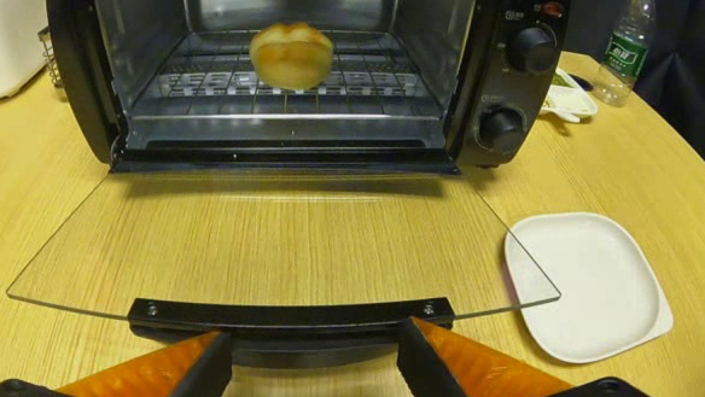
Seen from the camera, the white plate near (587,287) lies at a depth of 22.5 centimeters.
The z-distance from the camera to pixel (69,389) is 7.6 centimeters.
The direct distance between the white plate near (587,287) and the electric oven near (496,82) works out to 17.0 centimeters.
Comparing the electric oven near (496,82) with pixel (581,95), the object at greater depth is pixel (581,95).
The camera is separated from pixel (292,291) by 22.0 centimeters.
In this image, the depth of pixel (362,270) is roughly 23.4 centimeters.
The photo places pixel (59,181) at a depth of 26.0 centimeters.
